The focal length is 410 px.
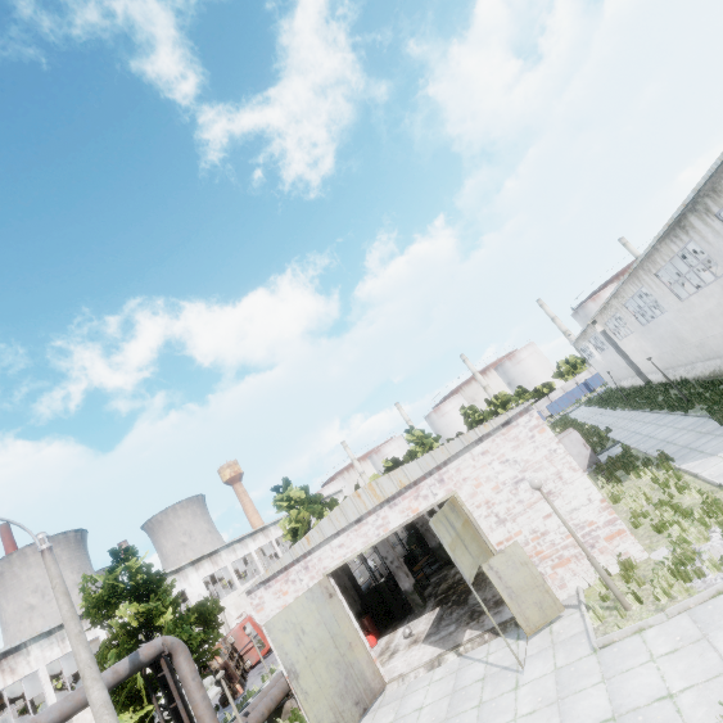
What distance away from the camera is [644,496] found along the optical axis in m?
14.4

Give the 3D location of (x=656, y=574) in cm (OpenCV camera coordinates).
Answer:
(709, 516, 977)

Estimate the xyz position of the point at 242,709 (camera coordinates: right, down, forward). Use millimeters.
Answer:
(-6321, 18473, 21187)

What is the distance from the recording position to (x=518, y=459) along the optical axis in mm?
12423

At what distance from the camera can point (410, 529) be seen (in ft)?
99.6

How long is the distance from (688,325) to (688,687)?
23.2 m

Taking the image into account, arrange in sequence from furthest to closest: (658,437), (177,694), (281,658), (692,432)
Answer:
(658,437), (692,432), (177,694), (281,658)

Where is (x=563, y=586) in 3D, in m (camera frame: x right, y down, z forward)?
(5.79, 6.51, 11.67)

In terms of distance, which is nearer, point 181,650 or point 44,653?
point 181,650

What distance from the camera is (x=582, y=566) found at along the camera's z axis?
11.5 meters

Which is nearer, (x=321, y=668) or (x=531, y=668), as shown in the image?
(x=531, y=668)

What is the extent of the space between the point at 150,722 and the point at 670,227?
2903 cm

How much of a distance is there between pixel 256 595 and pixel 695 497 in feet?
50.0

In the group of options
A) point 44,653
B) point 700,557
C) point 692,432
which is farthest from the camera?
point 44,653

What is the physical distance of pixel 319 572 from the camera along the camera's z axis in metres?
14.5

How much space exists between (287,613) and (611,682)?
351 inches

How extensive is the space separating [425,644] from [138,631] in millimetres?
10251

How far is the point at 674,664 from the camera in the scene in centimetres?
716

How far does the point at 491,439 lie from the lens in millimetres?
12762

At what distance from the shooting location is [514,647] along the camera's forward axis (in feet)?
35.6

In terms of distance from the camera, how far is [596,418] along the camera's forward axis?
135 feet

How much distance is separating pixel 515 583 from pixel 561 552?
1.86 m

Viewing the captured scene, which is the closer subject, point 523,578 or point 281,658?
point 523,578
